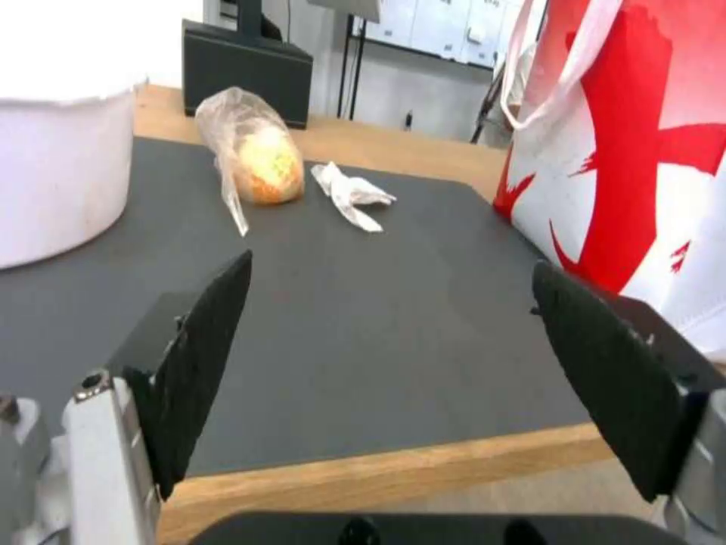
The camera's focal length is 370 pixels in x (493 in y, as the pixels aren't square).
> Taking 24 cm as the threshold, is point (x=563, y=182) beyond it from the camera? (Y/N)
Y
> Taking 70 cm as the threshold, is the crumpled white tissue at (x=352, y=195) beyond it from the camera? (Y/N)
N
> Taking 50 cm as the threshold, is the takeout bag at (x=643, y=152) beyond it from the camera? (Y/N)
N
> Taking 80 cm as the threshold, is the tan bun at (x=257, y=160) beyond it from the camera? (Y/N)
N
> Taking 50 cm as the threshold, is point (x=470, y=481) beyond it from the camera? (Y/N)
N
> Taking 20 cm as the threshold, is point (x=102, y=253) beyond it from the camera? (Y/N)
Y
